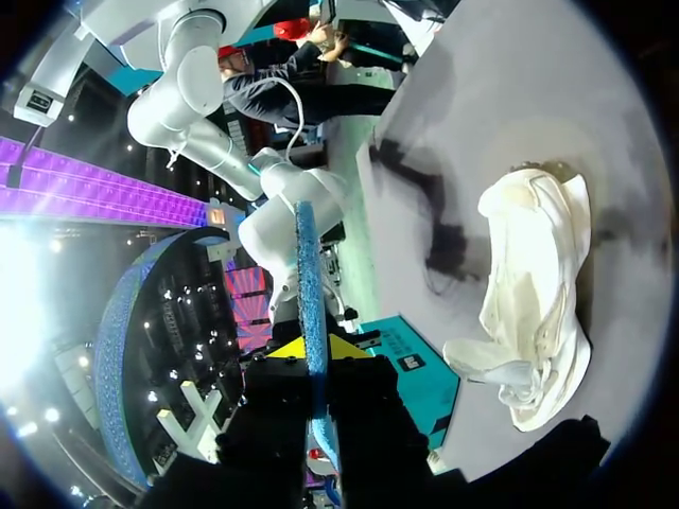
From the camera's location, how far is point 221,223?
631.8 cm

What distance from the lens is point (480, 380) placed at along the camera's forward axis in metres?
0.10

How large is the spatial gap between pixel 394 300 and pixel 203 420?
19.244 feet

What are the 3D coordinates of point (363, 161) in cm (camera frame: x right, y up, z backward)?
(12.4, 34.9, -79.7)

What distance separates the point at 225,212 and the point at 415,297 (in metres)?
6.95

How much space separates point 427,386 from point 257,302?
6.88 meters

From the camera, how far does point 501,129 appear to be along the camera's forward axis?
7.26 inches

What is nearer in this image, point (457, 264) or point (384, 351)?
point (457, 264)

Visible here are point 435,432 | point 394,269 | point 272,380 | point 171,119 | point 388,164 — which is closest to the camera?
point 272,380

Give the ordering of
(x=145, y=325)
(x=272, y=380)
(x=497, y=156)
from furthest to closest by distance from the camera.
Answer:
1. (x=145, y=325)
2. (x=497, y=156)
3. (x=272, y=380)

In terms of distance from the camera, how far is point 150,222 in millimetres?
3950

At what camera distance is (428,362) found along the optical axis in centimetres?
43.7

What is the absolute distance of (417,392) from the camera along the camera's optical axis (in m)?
0.35

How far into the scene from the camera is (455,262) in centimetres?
36.3

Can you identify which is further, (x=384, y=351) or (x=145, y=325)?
(x=145, y=325)

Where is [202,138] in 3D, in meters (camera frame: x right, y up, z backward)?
(-0.278, 0.250, -0.381)

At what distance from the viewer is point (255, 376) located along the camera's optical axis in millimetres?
69

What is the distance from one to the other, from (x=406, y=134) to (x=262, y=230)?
0.37 metres

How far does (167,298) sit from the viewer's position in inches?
170.35

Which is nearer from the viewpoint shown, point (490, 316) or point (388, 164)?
point (490, 316)

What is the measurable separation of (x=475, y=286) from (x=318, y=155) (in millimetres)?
5926

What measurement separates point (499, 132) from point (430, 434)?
2.044 feet

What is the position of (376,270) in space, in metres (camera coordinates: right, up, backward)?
(0.188, -0.071, -0.917)
